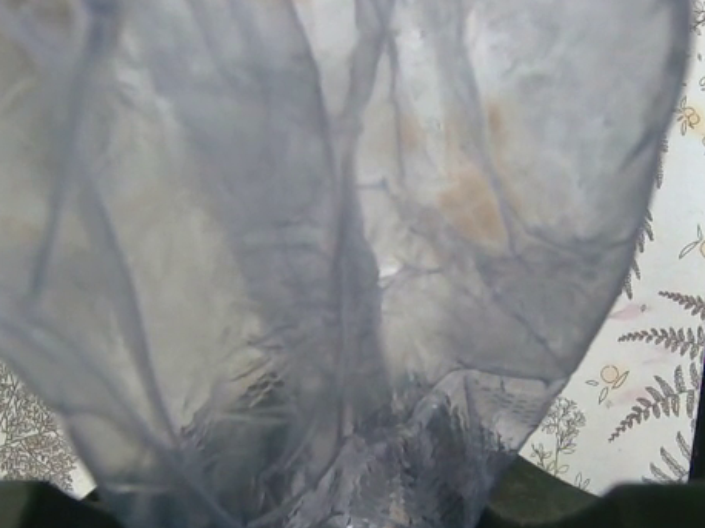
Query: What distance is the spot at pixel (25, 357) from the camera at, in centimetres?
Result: Roughly 27.9 centimetres.
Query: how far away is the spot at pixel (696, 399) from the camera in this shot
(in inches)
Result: Roughly 9.9 inches.
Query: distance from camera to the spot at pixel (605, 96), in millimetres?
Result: Roughly 293 millimetres.
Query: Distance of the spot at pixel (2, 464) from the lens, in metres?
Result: Roughly 0.264 metres.
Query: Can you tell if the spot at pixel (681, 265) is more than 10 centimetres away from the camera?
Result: Yes.
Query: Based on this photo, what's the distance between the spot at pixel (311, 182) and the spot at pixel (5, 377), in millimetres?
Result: Roughly 168 millimetres.
